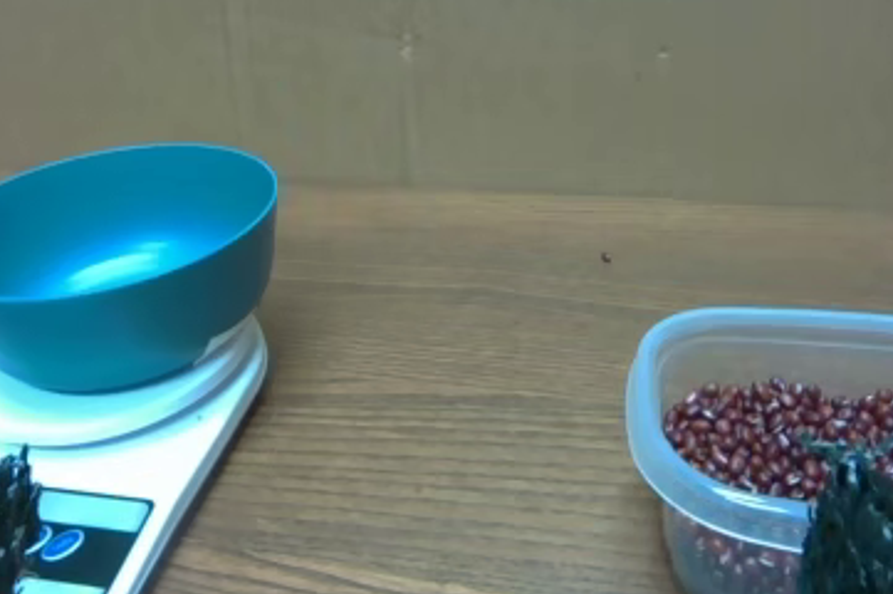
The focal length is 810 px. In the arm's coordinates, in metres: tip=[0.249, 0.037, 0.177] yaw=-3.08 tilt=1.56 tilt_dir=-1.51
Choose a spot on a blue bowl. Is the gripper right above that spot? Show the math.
Blue bowl: pixel (97, 263)
Where the gripper would land: below the picture
Gap right in the picture ~ -0.196 m
Gap up in the picture ~ 0.323 m
Picture right, in the arm's axes = (cos(yaw), sin(yaw)) = (cos(-3.08), sin(-3.08)) = (-0.998, -0.062)
Picture up, in the arm's axes = (-sin(yaw), cos(yaw)) = (0.062, -0.998)
Move = gap right * picture right + gap up * picture up = -0.196 * (-0.998, -0.062) + 0.323 * (0.062, -0.998) = (0.216, -0.310) m
Target = tip + move = (0.249, 0.037) + (0.216, -0.310) = (0.465, -0.273) m
Distance to move = sqrt(0.216**2 + (-0.310)**2) = 0.378 m
Lined up (within 0.02 m)? 0.378 >= 0.02, so no
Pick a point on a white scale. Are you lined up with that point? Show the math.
White scale: pixel (124, 446)
Where the gripper would land: below the picture
Gap right in the picture ~ -0.141 m
Gap up in the picture ~ 0.200 m
Picture right, in the arm's axes = (cos(yaw), sin(yaw)) = (cos(-3.08), sin(-3.08)) = (-0.998, -0.062)
Picture up, in the arm's axes = (-sin(yaw), cos(yaw)) = (0.062, -0.998)
Move = gap right * picture right + gap up * picture up = -0.141 * (-0.998, -0.062) + 0.200 * (0.062, -0.998) = (0.153, -0.191) m
Target = tip + move = (0.249, 0.037) + (0.153, -0.191) = (0.402, -0.154) m
Distance to move = sqrt(0.153**2 + (-0.191)**2) = 0.245 m
Lined up (within 0.02 m)? 0.245 >= 0.02, so no
